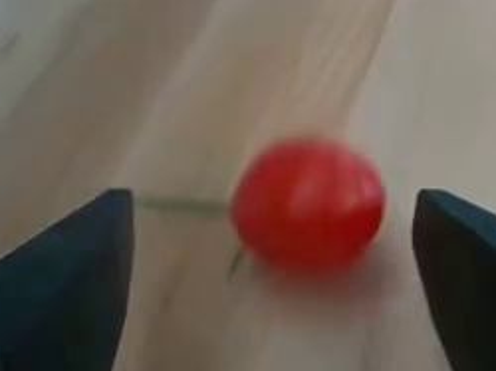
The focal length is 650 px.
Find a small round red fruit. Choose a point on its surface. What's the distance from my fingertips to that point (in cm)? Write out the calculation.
Where the fingertips would meet: at (286, 217), depth ≈ 11.0 cm
Small round red fruit: at (310, 205), depth ≈ 10.6 cm
Ahead = object depth − fingertip depth = 10.6 − 11.0 = -0.4 cm
Right of the fingertips ≈ 0.4 cm
Down from the fingertips ≈ -0.3 cm
Straight-line distance = √(ahead² + right² + down²) = √((-0.4)² + 0.4² + (-0.3)²) = 0.6 cm
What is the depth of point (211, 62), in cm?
15.5
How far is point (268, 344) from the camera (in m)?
0.111
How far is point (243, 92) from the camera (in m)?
0.147
